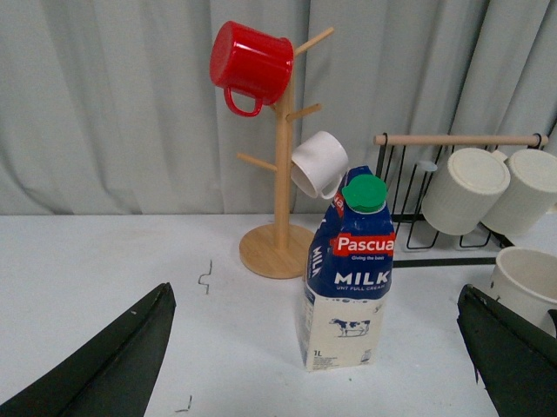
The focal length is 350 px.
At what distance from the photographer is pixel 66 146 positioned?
0.521m

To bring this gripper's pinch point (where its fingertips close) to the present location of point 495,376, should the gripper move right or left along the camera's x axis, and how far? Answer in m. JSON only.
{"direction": "right", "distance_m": 0.045}

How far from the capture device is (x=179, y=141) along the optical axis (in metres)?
0.525

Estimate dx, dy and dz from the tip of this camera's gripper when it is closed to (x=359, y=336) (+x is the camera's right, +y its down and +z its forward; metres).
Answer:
(0.070, 0.097, 0.233)

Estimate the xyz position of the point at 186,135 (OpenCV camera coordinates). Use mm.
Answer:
(-138, -118, 520)

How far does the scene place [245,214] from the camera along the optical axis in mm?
633

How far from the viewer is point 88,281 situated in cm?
47.7

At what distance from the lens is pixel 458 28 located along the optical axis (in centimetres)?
45.1

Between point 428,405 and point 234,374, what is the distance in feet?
0.634

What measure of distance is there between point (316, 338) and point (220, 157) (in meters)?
0.317

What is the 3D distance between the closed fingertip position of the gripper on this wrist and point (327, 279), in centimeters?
19.5

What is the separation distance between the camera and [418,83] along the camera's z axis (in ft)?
1.643

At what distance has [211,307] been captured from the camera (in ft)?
1.439

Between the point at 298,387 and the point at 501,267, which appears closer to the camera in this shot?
the point at 298,387

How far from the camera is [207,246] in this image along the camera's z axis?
1.802 ft

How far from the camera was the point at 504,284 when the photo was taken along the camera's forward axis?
371 millimetres

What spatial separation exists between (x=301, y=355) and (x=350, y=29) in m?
0.399

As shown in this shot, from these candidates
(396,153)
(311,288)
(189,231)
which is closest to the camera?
(311,288)

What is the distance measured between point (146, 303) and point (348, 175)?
236 mm

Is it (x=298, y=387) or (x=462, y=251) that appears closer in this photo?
(x=298, y=387)

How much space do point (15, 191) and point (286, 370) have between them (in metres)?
0.539

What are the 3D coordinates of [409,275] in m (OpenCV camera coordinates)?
(0.188, 0.089, 0.498)

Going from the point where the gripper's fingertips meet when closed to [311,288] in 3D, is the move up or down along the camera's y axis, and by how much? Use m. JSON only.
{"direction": "down", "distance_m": 0.046}

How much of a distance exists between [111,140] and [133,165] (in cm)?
4.8

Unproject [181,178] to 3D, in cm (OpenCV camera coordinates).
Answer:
(-15.9, -5.8, 56.8)

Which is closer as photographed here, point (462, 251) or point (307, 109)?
point (307, 109)

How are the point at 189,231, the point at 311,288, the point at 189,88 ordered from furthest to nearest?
the point at 189,231 > the point at 189,88 > the point at 311,288
